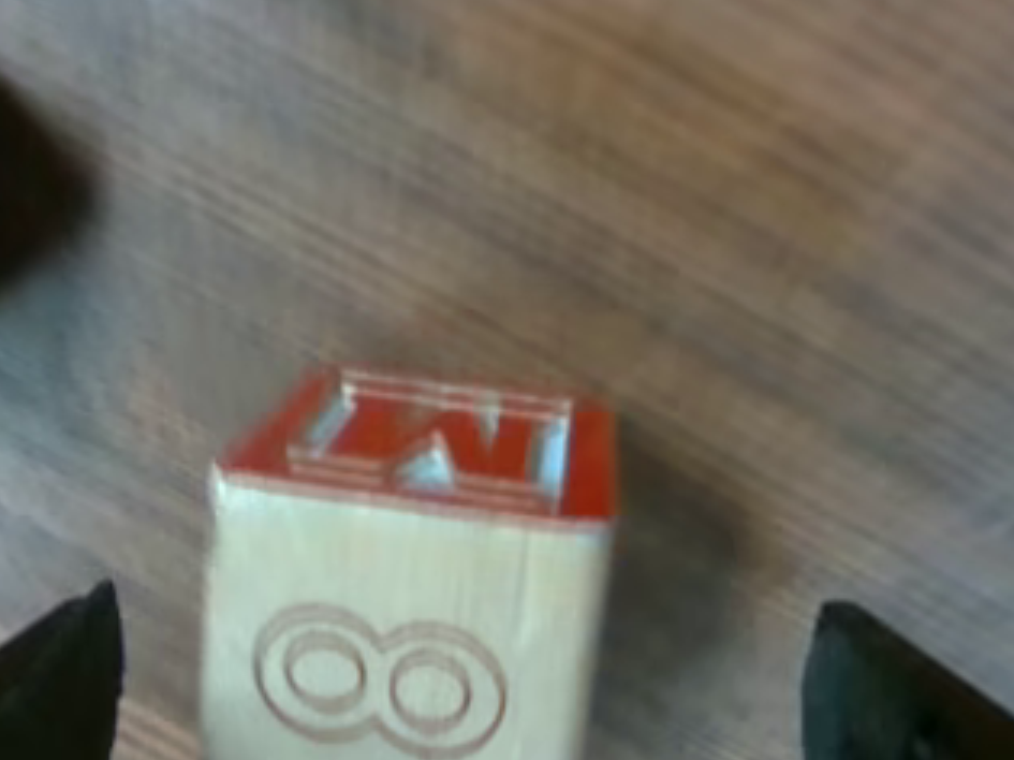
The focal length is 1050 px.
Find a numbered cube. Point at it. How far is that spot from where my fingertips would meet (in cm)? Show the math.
Where the fingertips would meet: at (460, 651), depth ≈ 9.5 cm
Numbered cube: at (413, 497), depth ≈ 7.6 cm
Ahead = object depth − fingertip depth = 7.6 − 9.5 = -1.9 cm
Right of the fingertips ≈ -0.3 cm
Down from the fingertips ≈ -1.8 cm
Distance = √(ahead² + right² + down²) = √((-1.9)² + (-0.3)² + (-1.8)²) = 2.6 cm
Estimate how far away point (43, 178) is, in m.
0.106
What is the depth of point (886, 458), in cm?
10.1
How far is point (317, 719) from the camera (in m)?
0.079
